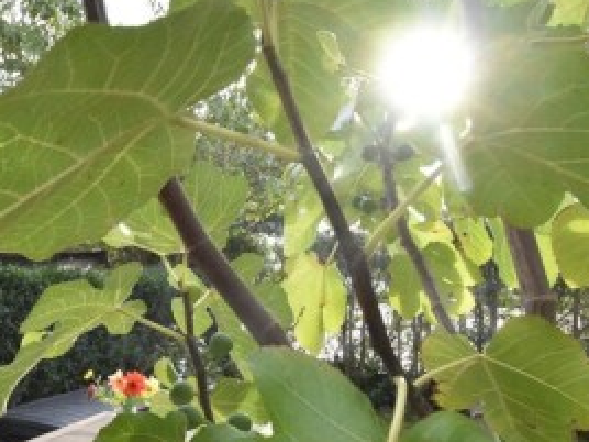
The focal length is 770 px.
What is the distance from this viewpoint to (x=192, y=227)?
59 centimetres

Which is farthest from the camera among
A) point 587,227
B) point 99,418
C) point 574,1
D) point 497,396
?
point 99,418

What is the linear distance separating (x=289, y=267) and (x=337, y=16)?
0.53m

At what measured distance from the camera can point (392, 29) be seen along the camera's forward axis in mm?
637

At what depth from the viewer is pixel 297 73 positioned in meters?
0.68

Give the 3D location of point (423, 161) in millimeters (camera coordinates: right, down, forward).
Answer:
(188, -86, 1200)

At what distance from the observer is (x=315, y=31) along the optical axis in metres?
0.64

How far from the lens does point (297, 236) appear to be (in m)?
1.14

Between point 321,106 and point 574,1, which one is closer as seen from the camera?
point 321,106

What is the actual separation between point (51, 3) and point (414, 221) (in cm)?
1148

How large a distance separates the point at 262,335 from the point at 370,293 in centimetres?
13

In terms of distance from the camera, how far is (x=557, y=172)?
516 mm

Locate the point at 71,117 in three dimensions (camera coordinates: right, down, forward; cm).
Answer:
(-12, -6, 41)

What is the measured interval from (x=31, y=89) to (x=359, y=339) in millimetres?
9450

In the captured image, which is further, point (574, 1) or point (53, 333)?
point (574, 1)

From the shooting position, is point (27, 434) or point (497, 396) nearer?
point (497, 396)

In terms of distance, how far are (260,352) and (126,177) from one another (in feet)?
0.44

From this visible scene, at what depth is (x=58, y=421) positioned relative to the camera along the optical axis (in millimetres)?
5442

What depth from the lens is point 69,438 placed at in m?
4.28

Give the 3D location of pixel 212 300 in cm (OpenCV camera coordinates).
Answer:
(-10, 9, 90)

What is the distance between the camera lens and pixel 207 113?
10.2 meters

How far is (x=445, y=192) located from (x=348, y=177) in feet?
0.69

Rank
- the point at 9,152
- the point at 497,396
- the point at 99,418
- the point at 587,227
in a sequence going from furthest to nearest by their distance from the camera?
1. the point at 99,418
2. the point at 587,227
3. the point at 497,396
4. the point at 9,152
